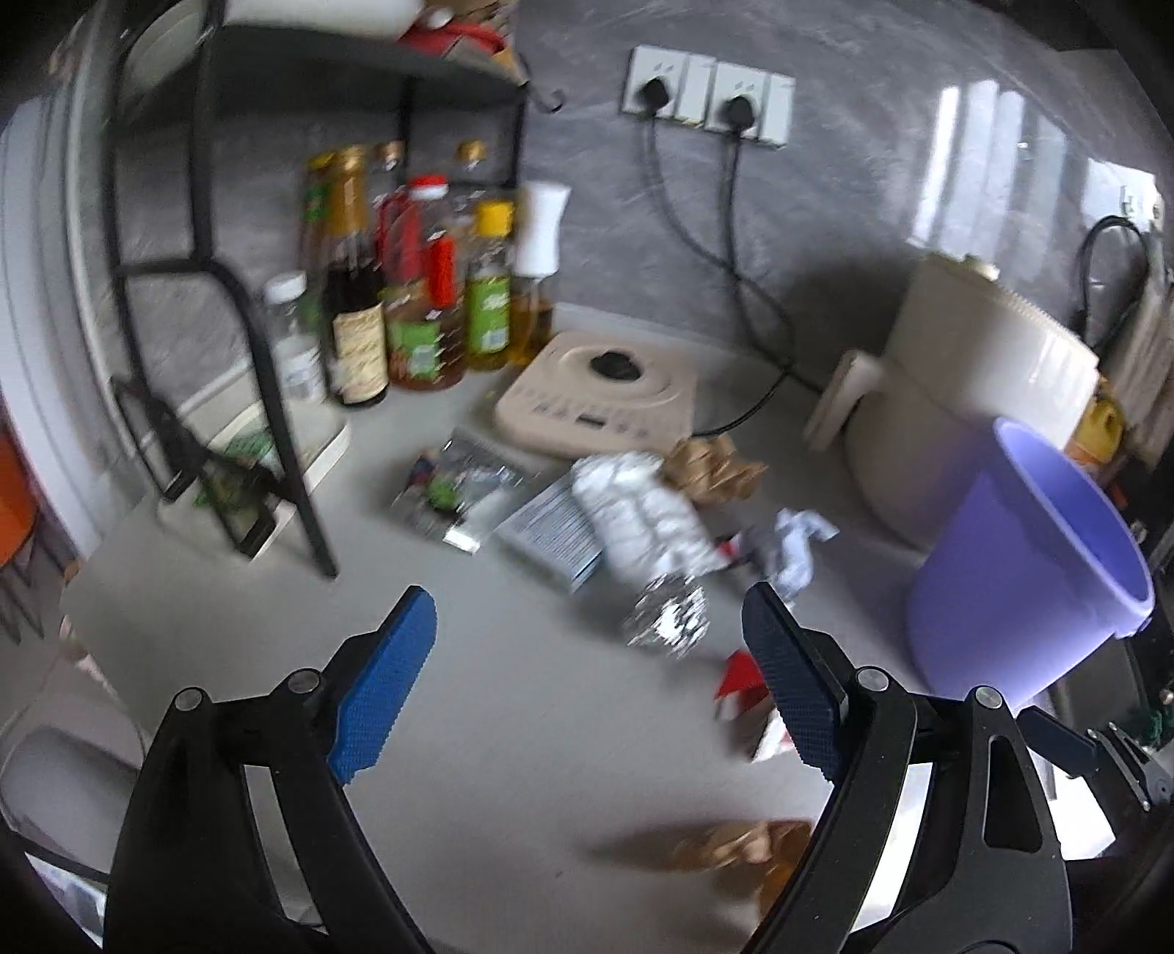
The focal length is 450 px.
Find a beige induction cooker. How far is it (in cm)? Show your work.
Position in the image: (599, 397)
Endpoints: (505, 390), (694, 403)
Size in pixels = √((694 − 505)² + (403 − 390)²) = 189 px
Physical size ≈ 18.4 cm
Depth = focal length × physical size / size in pixels = 450 × 18.4 / 189 = 43.8 cm
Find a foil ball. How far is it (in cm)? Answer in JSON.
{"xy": [665, 613], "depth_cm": 23.4}
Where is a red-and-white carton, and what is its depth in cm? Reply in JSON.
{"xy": [738, 694], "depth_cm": 23.5}
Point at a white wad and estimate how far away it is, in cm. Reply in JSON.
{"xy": [639, 514], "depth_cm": 30.0}
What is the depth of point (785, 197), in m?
0.39
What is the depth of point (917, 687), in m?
0.24
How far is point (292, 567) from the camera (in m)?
0.26
